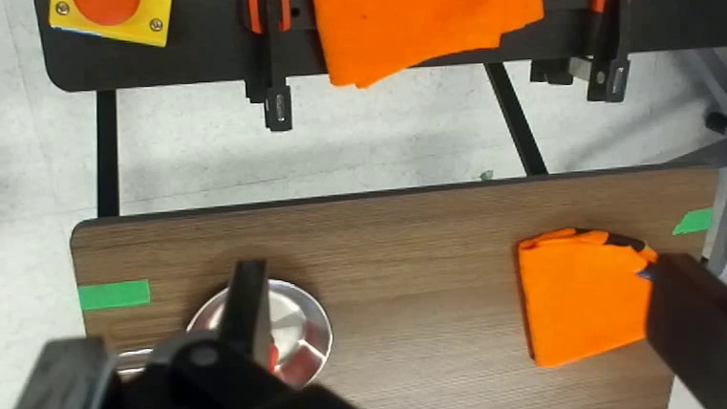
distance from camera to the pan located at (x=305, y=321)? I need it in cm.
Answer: 67.5 cm
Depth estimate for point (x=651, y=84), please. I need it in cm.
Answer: 146.8 cm
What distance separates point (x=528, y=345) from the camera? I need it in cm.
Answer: 75.7 cm
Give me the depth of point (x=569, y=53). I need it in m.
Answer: 0.586 m
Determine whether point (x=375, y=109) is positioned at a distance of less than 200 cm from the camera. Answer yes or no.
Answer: yes
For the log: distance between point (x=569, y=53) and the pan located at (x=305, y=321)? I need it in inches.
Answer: 13.4 in
